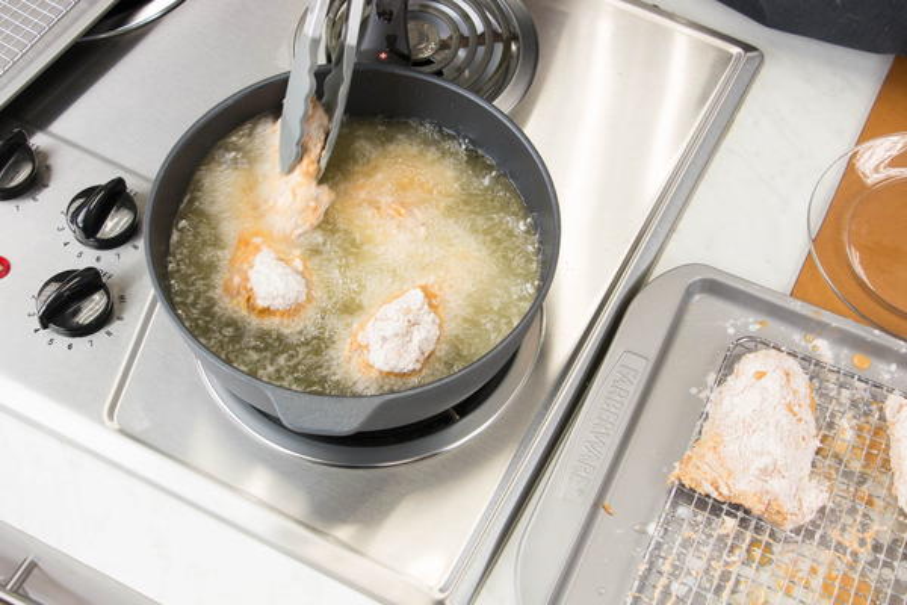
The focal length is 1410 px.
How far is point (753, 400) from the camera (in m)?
0.875
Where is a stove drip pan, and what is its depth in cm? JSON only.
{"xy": [398, 436], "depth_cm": 87.9}
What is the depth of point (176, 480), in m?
0.872
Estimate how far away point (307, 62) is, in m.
0.813
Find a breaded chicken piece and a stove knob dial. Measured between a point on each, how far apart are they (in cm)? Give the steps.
Breaded chicken piece: at (759, 442), depth ≈ 86.6 cm
Stove knob dial: at (74, 303), depth ≈ 89.6 cm
Difference across the image ≈ 43.5 cm
Depth difference = 89.6 - 86.6 = 3.0 cm
Distance = sqrt(difference across the image^2 + depth difference^2) = sqrt(43.5^2 + 3.0^2) = 43.6 cm
